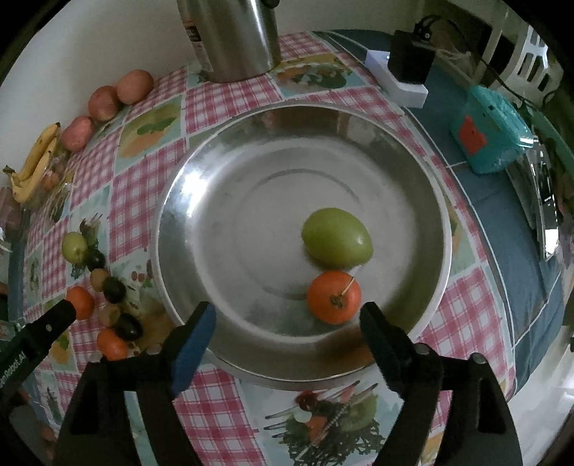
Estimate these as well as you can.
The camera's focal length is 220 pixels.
Tell me if the surface at (x=202, y=261) is farther away than the surface at (x=252, y=356). Return a boolean.
True
Work out which of the surface at (x=271, y=88) and the surface at (x=257, y=381) is closer to the camera.
From the camera's viewpoint, the closer of the surface at (x=271, y=88) and the surface at (x=257, y=381) is the surface at (x=257, y=381).
Camera distance of the surface at (x=338, y=130)?
The picture puts the surface at (x=338, y=130) at a depth of 178 mm.
